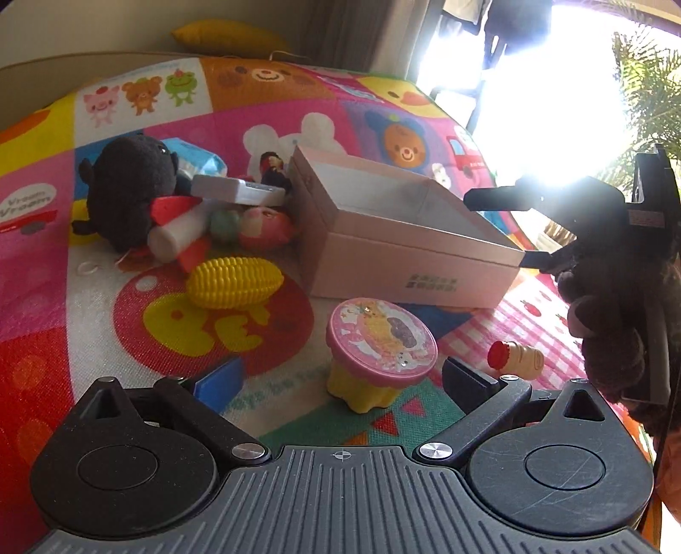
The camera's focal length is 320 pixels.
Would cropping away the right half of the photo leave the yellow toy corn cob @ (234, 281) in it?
yes
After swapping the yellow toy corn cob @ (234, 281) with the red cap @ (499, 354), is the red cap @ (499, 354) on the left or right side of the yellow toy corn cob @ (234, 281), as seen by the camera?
left
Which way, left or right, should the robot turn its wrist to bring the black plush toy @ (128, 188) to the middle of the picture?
left
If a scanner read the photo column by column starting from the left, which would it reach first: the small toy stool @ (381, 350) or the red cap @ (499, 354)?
the small toy stool
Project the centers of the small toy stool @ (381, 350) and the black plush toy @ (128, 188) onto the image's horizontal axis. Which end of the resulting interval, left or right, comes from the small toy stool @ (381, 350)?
right
